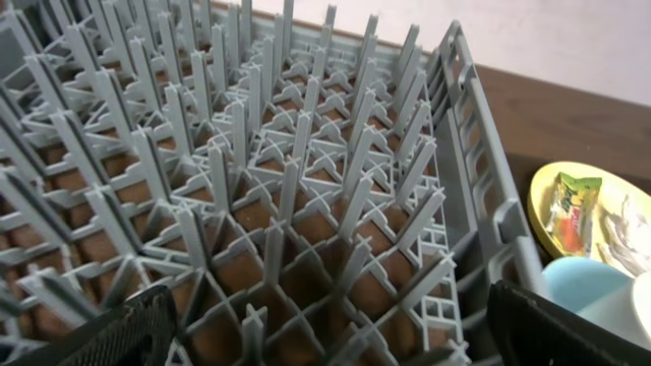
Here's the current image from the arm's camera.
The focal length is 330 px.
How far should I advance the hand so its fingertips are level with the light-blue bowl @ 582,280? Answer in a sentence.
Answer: In the gripper's forward direction, the gap from the tips to the light-blue bowl @ 582,280 measures 14.1 cm.
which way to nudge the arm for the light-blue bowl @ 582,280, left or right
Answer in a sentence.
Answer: With the gripper as reference, the light-blue bowl @ 582,280 sits to the right.
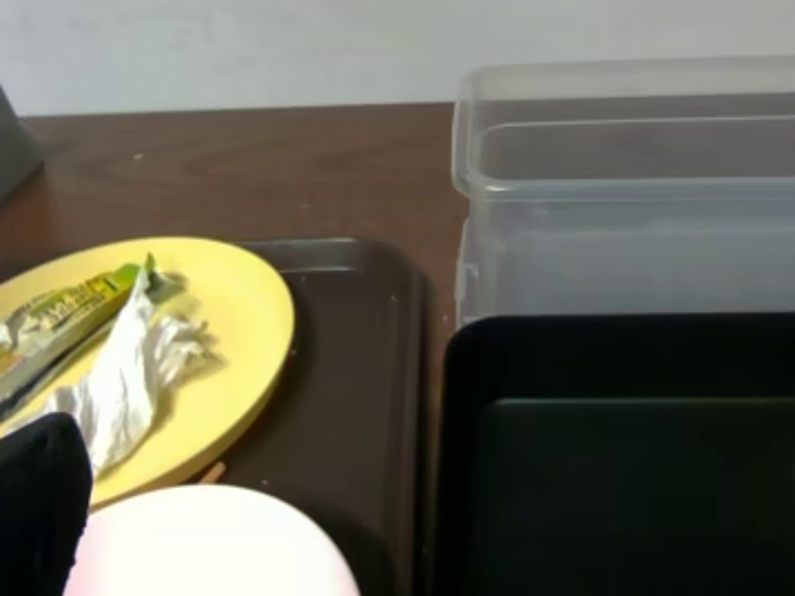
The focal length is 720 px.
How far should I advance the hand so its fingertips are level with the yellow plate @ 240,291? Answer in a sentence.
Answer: In the gripper's forward direction, the gap from the tips to the yellow plate @ 240,291 measures 25.6 cm.
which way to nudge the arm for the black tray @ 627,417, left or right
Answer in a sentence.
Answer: With the gripper as reference, the black tray @ 627,417 sits to the right.
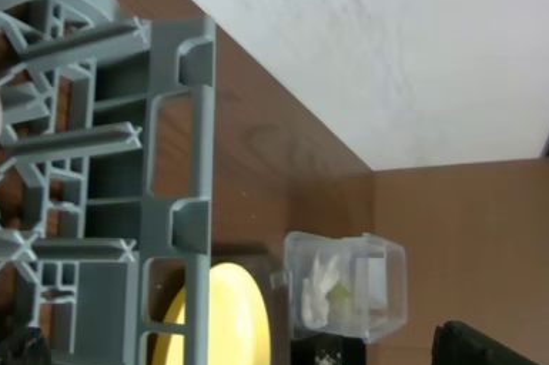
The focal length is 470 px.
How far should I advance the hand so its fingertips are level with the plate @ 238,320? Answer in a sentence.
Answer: In the gripper's forward direction, the gap from the tips to the plate @ 238,320 measures 29.3 cm.
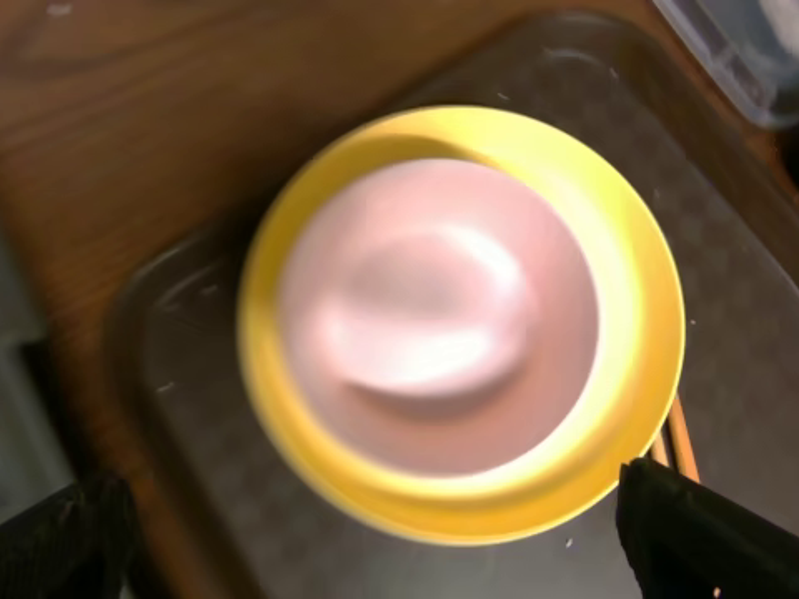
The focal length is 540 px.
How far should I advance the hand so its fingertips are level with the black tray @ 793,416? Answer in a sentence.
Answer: In the gripper's forward direction, the gap from the tips to the black tray @ 793,416 measures 11.8 cm.
